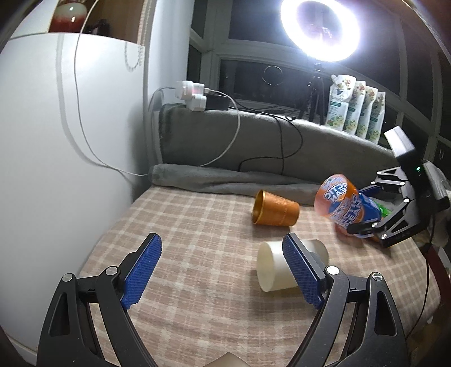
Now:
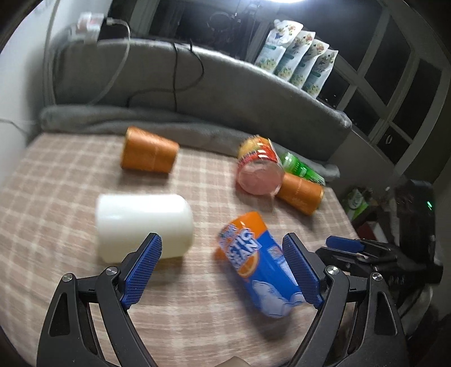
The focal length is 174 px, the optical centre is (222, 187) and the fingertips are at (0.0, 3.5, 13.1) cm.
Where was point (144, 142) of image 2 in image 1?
[276, 204]
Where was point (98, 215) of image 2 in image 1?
[273, 257]
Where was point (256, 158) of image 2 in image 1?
[351, 208]
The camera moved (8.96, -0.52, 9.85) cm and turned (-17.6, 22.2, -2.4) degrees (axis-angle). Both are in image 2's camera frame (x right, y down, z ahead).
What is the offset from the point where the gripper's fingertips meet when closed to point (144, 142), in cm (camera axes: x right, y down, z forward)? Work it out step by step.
Match in image 1: (276, 204)
Lens distortion: too large to triangulate
Estimated depth: about 22.9 cm
Right of the camera: about -11.2 cm
Down from the camera: about -6.5 cm
Offset = (right, down, depth) - fingertips = (-11.2, -6.5, 22.9) - (0.0, 3.5, 13.1) = (-11.2, -10.0, 9.8) cm
If I closed now, would that point be between the fingertips? no
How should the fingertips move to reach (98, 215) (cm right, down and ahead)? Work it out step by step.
Match in image 1: (273, 257)
Lens distortion: too large to triangulate
Estimated depth: about 12.4 cm
Right of the camera: about -11.0 cm
Down from the camera: about 2.4 cm
Offset = (right, down, depth) - fingertips = (-11.0, 2.4, 12.4) - (0.0, 3.5, 13.1) = (-11.0, -1.1, -0.7) cm
If I closed now, would that point be between the fingertips? no
